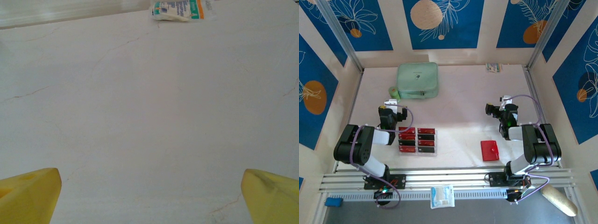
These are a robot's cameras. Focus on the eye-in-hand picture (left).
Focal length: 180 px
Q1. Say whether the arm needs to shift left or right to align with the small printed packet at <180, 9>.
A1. The small printed packet at <180, 9> lies to the gripper's right.

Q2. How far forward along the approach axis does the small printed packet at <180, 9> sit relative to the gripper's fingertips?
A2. The along-axis distance from the fingertips to the small printed packet at <180, 9> works out to 33.1 centimetres.

